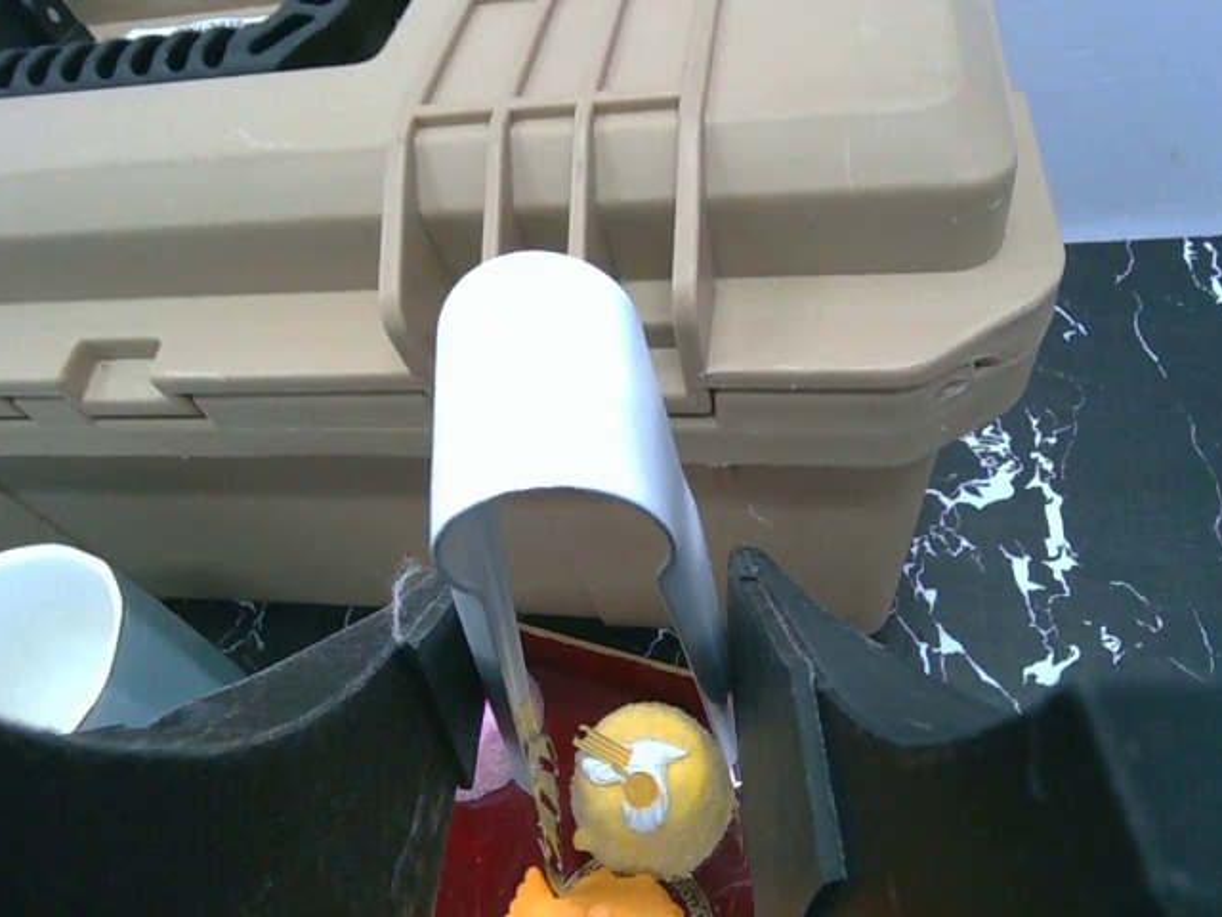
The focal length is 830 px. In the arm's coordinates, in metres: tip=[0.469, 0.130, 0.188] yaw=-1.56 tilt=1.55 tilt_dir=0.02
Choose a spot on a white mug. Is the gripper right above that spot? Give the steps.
White mug: at (35, 640)
Going straight down, the gripper lands at: (712, 828)
Gap right in the image ≈ -0.188 m
Gap up in the image ≈ 0.034 m
Image right, in the arm's axes = (cos(yaw), sin(yaw)) = (cos(-1.56), sin(-1.56)) = (0.011, -1.000)
Image up, in the arm's axes = (-sin(yaw), cos(yaw)) = (1.000, 0.011)
Move = gap right · image right + gap up · image up = -0.188 · (0.011, -1.000) + 0.034 · (1.000, 0.011) = (0.032, 0.188) m
Target = tip + move = (0.469, 0.130) + (0.032, 0.188) = (0.501, 0.318) m
Distance to move = √(0.032² + 0.188²) = 0.191 m
Lined up (within 0.02 m)? 0.191 ≥ 0.02, so no
